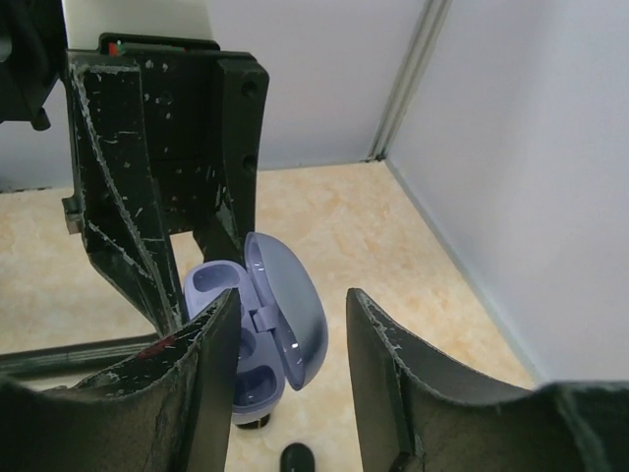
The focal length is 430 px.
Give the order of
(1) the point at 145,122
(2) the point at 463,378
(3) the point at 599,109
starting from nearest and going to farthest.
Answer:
(2) the point at 463,378
(1) the point at 145,122
(3) the point at 599,109

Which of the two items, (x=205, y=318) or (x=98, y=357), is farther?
(x=98, y=357)

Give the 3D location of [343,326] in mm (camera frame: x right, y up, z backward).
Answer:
(41, -130, -607)

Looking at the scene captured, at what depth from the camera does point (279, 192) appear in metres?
0.763

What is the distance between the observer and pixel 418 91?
2.669ft

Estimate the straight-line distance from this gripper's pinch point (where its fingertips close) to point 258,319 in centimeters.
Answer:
1.7

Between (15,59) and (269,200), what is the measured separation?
539 millimetres

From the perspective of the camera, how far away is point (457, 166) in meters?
0.748

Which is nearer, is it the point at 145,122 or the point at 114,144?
the point at 114,144

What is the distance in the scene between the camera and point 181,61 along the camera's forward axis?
168mm

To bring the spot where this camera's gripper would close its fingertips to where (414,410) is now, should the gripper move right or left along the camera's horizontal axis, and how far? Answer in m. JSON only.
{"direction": "right", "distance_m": 0.021}

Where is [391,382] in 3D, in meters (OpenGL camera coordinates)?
(0.014, -0.026, -0.077)

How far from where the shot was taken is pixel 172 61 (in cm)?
16.6

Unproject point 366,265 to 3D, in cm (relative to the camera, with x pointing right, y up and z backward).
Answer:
(8.3, -4.9, -69.4)

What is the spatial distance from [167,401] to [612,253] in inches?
23.93

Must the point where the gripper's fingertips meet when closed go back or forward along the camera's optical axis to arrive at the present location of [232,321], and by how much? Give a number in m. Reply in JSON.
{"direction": "back", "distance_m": 0.026}

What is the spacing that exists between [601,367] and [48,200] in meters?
0.822

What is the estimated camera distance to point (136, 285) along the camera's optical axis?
19.1 centimetres

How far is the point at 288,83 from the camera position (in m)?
0.745

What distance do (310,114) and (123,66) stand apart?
689 mm

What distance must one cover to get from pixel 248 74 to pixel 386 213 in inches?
25.01

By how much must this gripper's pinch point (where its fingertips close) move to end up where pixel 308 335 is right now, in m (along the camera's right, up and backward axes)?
(0.005, -0.013, 0.001)

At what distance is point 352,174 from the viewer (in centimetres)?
84.3

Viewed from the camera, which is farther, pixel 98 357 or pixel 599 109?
pixel 599 109

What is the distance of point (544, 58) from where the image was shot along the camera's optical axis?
575mm

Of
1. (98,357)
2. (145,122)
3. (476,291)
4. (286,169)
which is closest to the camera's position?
(145,122)

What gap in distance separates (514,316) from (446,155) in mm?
297
